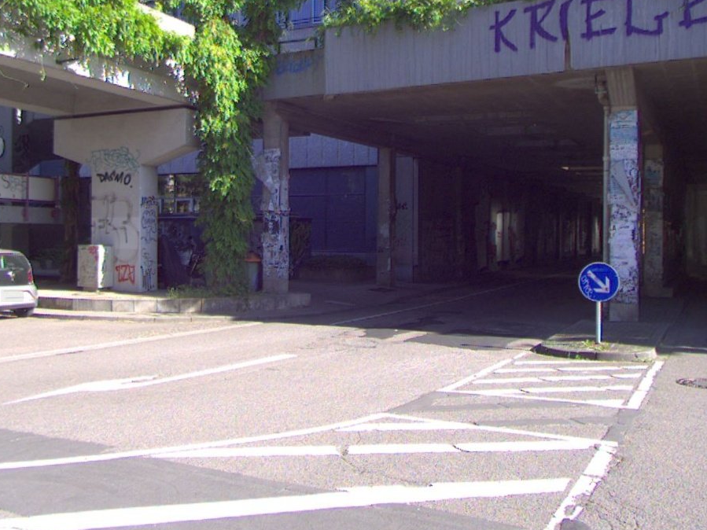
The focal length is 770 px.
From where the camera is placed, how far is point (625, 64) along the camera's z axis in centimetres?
1526

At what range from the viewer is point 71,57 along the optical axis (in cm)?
1455

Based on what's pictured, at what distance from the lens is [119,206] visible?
1883cm

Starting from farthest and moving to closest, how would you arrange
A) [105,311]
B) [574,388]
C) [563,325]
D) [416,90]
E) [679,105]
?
1. [679,105]
2. [416,90]
3. [105,311]
4. [563,325]
5. [574,388]

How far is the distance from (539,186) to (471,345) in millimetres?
39201

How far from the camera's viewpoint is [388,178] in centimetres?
2642

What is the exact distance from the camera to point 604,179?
53.5 ft

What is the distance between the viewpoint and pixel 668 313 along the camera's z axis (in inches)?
725

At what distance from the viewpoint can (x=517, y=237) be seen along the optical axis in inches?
1775

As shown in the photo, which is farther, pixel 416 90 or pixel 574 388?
pixel 416 90

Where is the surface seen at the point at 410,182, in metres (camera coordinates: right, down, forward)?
(2.12, -3.04, 29.59)

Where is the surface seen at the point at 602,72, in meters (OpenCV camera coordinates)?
(4.83, -3.62, 15.49)

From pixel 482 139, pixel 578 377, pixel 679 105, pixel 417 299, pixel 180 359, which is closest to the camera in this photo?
pixel 578 377

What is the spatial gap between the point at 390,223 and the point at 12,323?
56.5ft

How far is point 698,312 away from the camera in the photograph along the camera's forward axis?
62.1 ft

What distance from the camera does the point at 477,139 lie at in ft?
93.0

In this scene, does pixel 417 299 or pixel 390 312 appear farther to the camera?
pixel 417 299

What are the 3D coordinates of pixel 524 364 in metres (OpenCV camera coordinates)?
(2.33, 1.32, 11.03)

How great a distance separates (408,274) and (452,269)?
5110 mm

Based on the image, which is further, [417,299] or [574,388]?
[417,299]

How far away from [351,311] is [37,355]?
951cm

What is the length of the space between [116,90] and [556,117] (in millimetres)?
12393

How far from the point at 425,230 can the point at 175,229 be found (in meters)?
9.67
